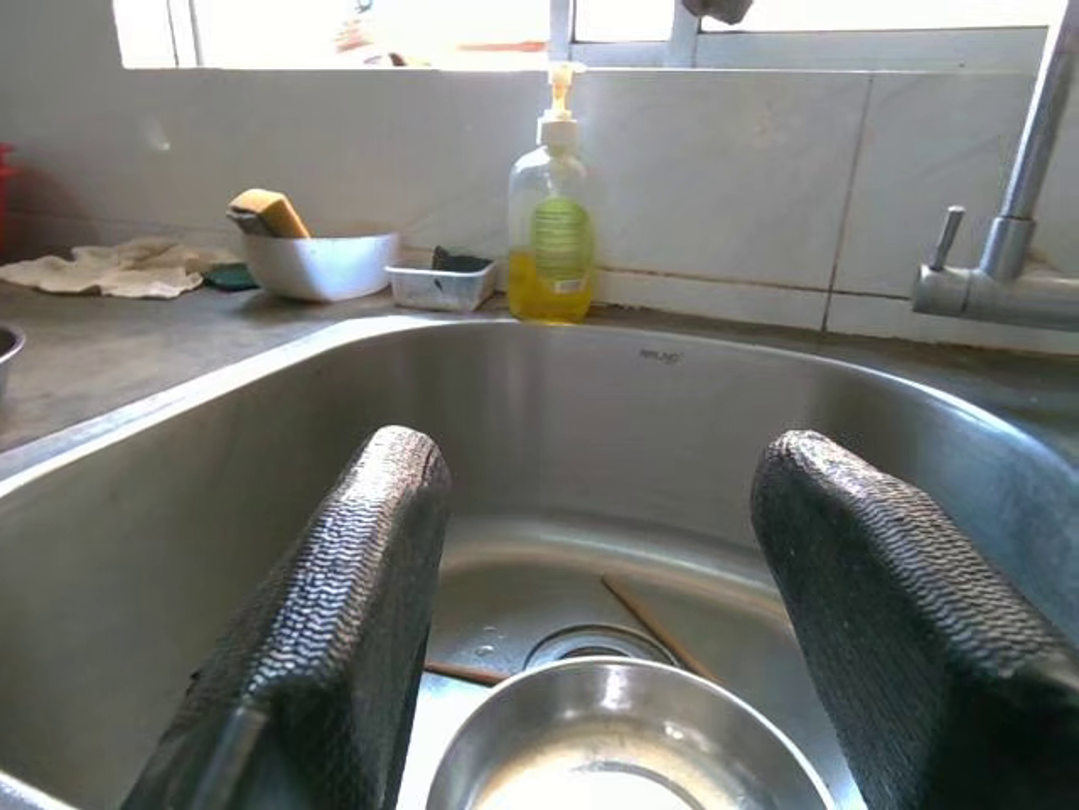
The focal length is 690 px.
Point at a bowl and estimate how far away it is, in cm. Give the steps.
Pixel: (624, 734)
Edges: (457, 733), (783, 733)
Size in the image = 783 − 457 = 326 px
Real size ≈ 15.0 cm
Depth = focal length × real size / size in the image = 690 × 15.0 / 326 = 31.7 cm
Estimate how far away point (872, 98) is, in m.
0.481
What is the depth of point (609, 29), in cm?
60.7
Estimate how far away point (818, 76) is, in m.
0.488
